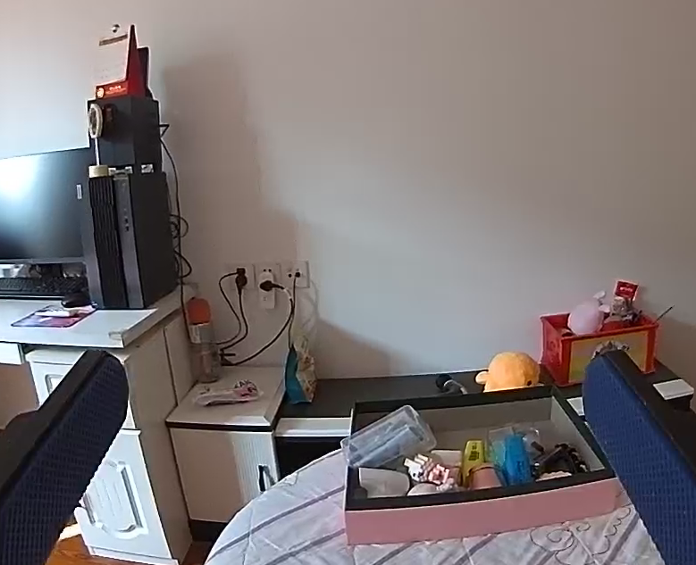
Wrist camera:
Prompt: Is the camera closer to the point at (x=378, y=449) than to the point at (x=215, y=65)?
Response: Yes

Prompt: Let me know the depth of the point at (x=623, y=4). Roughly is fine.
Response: 5 ft

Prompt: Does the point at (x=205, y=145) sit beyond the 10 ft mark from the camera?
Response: No

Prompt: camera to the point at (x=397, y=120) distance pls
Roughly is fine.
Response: 5 ft

